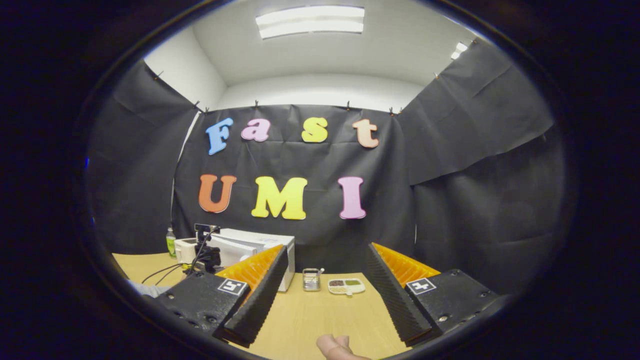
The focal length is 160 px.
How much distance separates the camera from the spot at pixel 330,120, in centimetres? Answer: 118.3 cm
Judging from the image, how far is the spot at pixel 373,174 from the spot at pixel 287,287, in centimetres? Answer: 92.7 cm
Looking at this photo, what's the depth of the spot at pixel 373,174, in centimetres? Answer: 105.6 cm
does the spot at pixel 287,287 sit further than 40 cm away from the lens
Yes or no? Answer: Yes
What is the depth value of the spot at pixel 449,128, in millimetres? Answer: 630 mm
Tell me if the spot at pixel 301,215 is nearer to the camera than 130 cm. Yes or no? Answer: Yes
